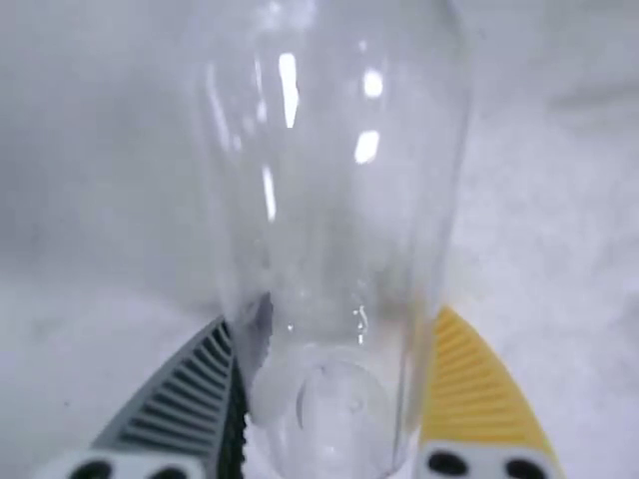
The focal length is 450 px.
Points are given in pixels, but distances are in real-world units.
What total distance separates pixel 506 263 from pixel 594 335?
38 mm

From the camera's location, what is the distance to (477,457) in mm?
94

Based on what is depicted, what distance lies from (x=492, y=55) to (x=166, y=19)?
0.064 meters

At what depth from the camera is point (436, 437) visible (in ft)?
0.336

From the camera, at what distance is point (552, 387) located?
0.450 ft

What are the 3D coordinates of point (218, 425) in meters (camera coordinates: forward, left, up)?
(0.105, 0.024, -0.043)

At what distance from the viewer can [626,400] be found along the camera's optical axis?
0.461ft

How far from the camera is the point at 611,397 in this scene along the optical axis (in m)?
0.140

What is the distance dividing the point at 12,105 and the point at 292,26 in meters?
0.063

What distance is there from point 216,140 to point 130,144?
0.084ft

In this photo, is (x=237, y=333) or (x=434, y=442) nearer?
(x=434, y=442)

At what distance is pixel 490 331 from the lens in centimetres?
12.6

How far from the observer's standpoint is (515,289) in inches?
4.69

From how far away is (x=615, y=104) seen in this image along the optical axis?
0.095m

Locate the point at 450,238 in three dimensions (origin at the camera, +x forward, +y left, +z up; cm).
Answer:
(12.1, -3.5, 0.1)

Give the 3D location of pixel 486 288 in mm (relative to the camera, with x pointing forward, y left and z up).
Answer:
(119, -44, -13)

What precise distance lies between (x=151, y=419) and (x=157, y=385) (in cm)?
1.1

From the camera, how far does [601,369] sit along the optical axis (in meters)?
0.134

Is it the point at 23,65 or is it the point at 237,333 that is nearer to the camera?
the point at 23,65

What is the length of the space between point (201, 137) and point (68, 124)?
0.029 metres

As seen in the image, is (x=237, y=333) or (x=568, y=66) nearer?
(x=568, y=66)
